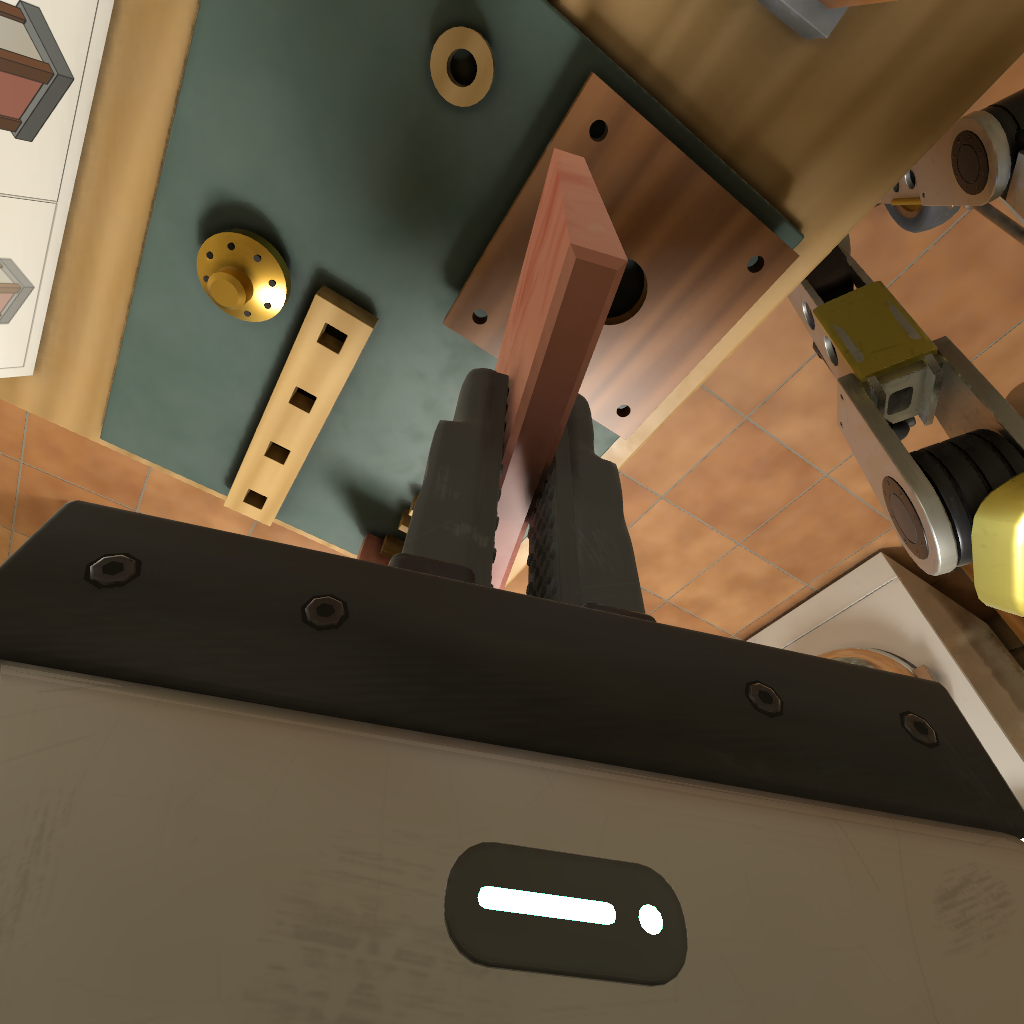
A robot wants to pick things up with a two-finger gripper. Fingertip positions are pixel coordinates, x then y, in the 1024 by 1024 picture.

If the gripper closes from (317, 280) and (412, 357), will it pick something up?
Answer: No

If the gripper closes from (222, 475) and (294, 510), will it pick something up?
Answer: No

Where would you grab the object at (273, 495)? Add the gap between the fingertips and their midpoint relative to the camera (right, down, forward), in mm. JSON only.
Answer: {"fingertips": [[255, 396], [334, 437]], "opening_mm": 62, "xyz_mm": [-164, -72, 433]}

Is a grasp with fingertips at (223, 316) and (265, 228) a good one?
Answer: Yes

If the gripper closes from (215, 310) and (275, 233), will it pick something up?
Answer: Yes

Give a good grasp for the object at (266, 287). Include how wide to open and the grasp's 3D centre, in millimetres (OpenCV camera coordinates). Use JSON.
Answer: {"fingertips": [[190, 283], [300, 268]], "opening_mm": 73, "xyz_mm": [-167, -148, 357]}

